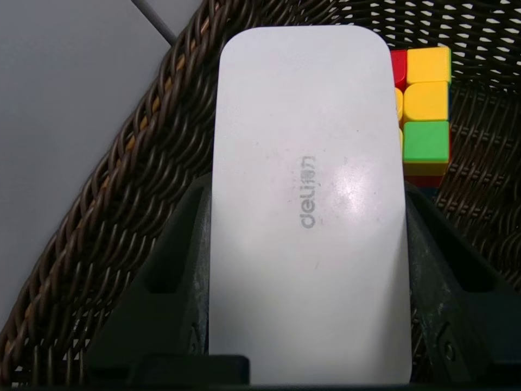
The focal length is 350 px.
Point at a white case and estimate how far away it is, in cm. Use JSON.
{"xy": [311, 314], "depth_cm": 10.5}
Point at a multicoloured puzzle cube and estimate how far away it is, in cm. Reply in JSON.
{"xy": [421, 65], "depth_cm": 15.7}
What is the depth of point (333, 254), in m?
0.107
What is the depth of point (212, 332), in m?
0.107
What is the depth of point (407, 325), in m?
0.104
